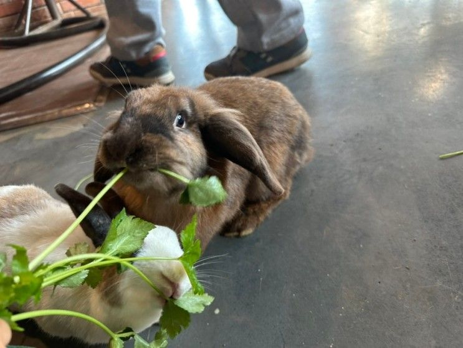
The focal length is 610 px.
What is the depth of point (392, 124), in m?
1.092
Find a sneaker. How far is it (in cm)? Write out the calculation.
Position in the image: (262, 60)
Endpoints: (204, 73), (310, 50)
Size in pixels = sqrt((310 - 204)^2 + (73 - 50)^2) = 108 px
True size: about 23.9 cm
Depth = focal length * true size / size in pixels = 610 * 23.9 / 108 = 135.0 cm
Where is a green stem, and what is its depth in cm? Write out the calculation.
Position in the image: (96, 257)
Endpoints: (34, 274), (177, 257)
Size in pixels = sqrt((177 - 34)^2 + (274 - 257)^2) = 144 px
True size: about 13.8 cm
Depth = focal length * true size / size in pixels = 610 * 13.8 / 144 = 58.5 cm
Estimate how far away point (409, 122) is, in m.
1.083
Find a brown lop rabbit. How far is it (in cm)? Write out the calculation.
Position in the image: (208, 146)
Endpoints: (96, 165), (309, 139)
Size in pixels = sqrt((309 - 96)^2 + (165 - 139)^2) = 215 px
True size: about 29.6 cm
Depth = focal length * true size / size in pixels = 610 * 29.6 / 215 = 84.0 cm
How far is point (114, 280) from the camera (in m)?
0.724
